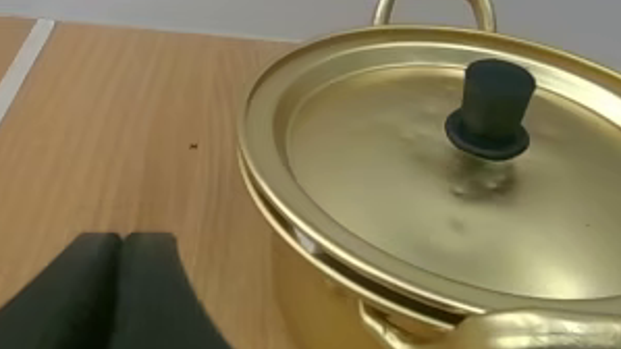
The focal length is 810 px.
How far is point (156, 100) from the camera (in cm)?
43.2
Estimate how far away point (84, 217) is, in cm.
34.7
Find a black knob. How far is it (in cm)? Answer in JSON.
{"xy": [484, 127], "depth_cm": 26.7}
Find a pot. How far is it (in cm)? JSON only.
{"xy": [509, 227], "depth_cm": 24.1}
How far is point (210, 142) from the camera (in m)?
0.40
